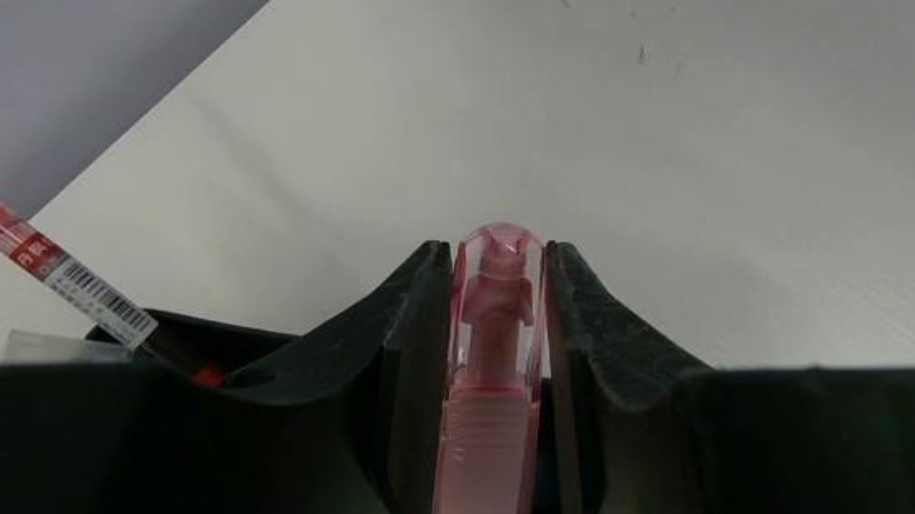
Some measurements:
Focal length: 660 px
Along the approach direction, how far is the red pen at pixel (35, 252) past the fingertips (centimetres)?
Approximately 1.2cm.
Operator check: the red pen at pixel (35, 252) left or right of TCP?
Going by the photo, left.
